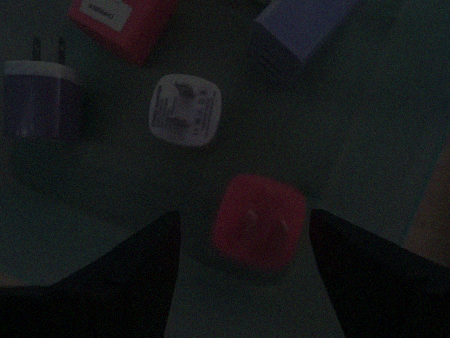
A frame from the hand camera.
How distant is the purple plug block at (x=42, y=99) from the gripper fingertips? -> 10.6 cm in a straight line.
